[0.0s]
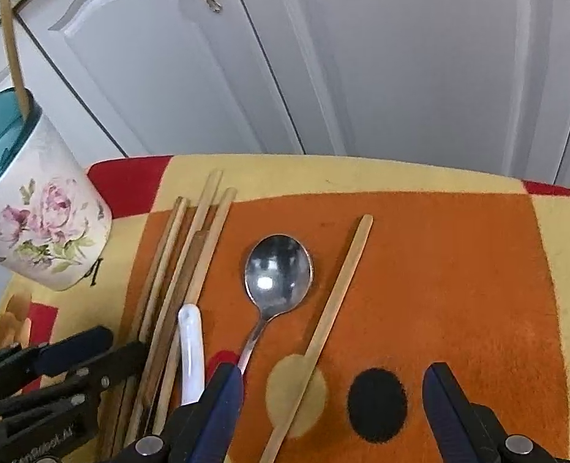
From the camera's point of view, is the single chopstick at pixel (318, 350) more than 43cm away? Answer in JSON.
{"value": false}
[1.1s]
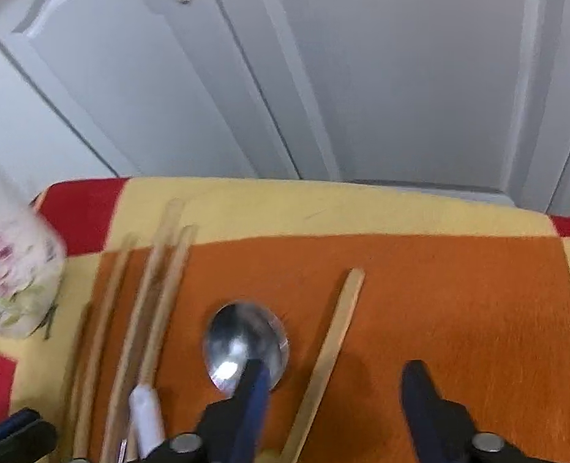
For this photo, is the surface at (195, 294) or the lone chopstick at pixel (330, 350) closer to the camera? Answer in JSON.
{"value": "lone chopstick at pixel (330, 350)"}
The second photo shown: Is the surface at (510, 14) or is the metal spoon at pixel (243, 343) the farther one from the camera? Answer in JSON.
{"value": "surface at (510, 14)"}
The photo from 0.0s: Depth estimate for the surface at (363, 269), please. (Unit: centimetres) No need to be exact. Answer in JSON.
{"value_cm": 19}
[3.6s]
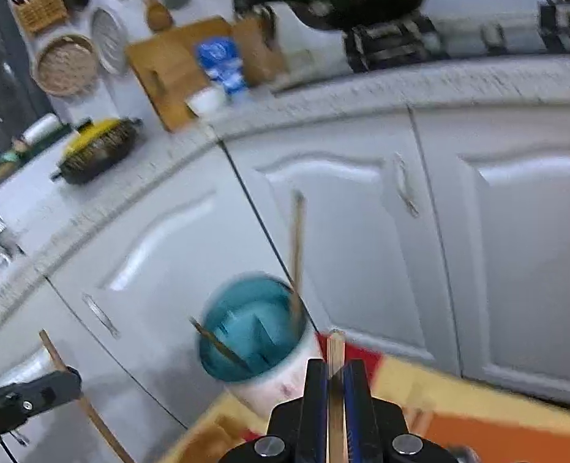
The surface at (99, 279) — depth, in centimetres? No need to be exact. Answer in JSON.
{"value_cm": 65}
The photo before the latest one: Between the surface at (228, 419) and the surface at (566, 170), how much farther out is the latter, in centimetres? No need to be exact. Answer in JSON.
{"value_cm": 36}
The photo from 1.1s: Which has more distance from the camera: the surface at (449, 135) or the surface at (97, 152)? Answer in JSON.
{"value": "surface at (97, 152)"}
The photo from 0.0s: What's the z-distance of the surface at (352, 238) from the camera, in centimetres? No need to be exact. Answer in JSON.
{"value_cm": 21}
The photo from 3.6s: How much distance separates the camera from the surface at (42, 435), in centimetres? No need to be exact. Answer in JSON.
{"value_cm": 54}
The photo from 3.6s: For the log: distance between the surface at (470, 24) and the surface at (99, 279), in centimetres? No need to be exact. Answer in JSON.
{"value_cm": 104}
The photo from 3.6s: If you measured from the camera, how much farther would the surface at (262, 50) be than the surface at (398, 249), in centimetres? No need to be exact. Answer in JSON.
{"value_cm": 32}
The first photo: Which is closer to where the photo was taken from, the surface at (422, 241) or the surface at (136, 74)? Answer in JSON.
{"value": "surface at (422, 241)"}
